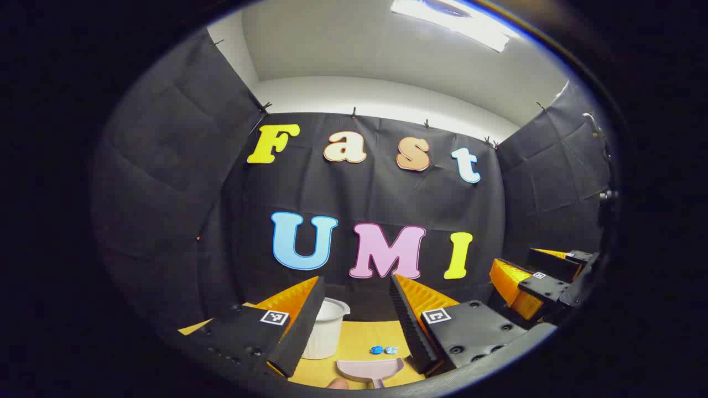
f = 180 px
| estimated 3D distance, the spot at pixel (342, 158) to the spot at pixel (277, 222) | 54.0 cm |
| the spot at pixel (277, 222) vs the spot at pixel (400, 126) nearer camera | the spot at pixel (277, 222) |
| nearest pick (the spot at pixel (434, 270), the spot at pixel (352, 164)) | the spot at pixel (434, 270) |
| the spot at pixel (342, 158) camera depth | 97.8 cm |
